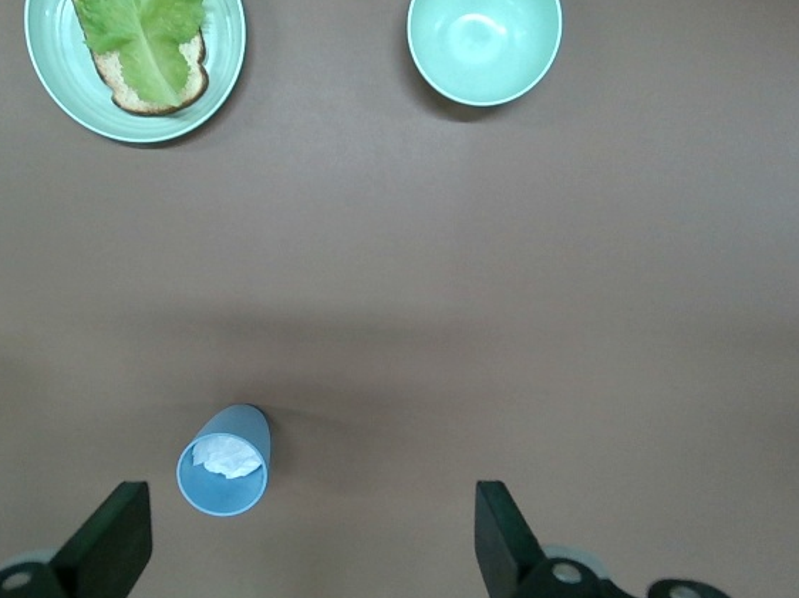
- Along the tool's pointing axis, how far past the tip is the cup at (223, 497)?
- About 13 in along the axis.
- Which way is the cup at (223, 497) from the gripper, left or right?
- Left, judging by the image.
